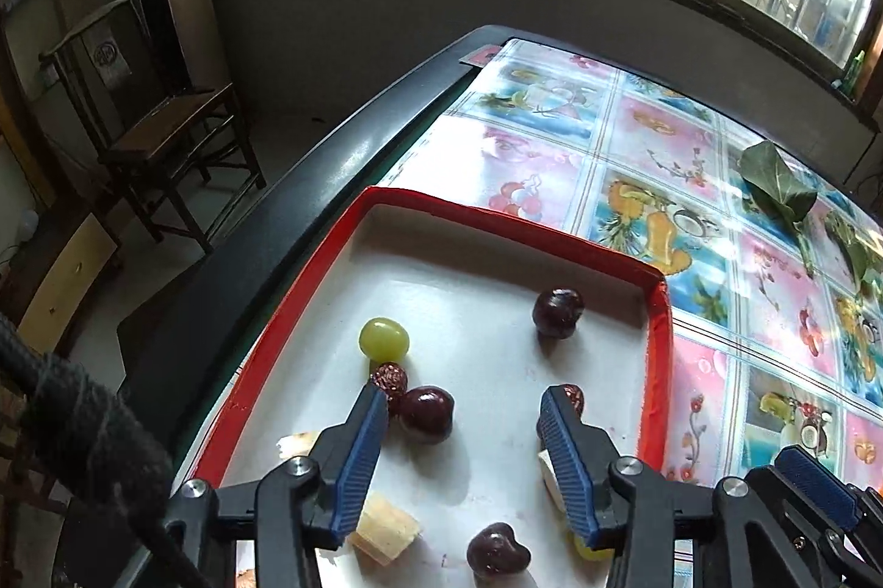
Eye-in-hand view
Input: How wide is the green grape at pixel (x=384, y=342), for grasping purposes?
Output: About 2.6 cm across.
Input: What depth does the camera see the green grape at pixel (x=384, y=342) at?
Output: It's 18.9 cm away.
